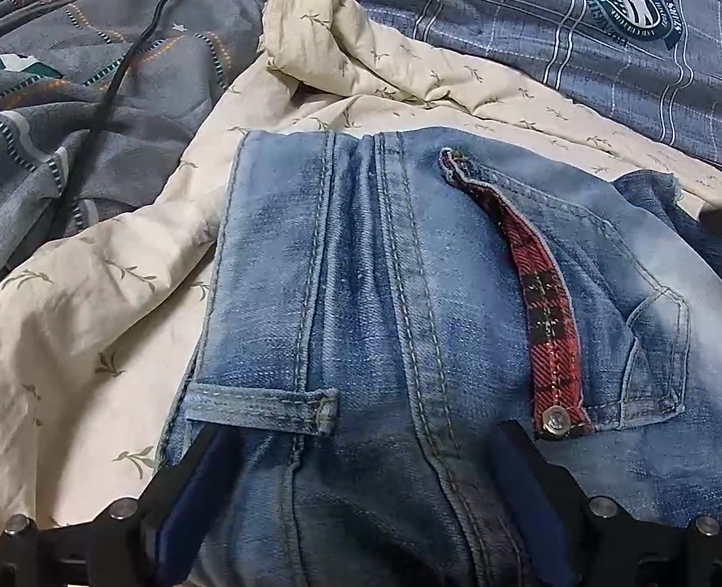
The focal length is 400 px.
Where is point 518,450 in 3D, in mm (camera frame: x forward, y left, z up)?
(87, -39, -38)

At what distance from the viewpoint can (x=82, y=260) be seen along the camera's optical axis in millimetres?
124

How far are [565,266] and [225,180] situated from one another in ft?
0.572

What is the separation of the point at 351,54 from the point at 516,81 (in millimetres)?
184

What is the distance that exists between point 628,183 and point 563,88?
238 mm

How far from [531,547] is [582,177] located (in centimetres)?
17.5

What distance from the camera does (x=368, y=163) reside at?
151 mm

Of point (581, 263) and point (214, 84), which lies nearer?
point (581, 263)

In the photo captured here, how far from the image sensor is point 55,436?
107mm

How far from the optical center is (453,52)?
14.58 inches

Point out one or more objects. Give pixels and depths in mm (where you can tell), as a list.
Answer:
- cream leaf-print sheet (427, 88): 328 mm
- grey patterned blanket (1, 133)
- black cable (116, 78)

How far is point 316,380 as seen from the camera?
10.3 centimetres

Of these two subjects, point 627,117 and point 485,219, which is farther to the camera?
point 627,117

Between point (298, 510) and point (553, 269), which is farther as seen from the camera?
point (553, 269)

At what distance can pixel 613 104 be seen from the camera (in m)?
0.352

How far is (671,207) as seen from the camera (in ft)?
0.613

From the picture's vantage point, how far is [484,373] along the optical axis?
10.9cm

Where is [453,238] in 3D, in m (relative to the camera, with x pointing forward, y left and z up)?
(0.131, -0.031, 0.018)
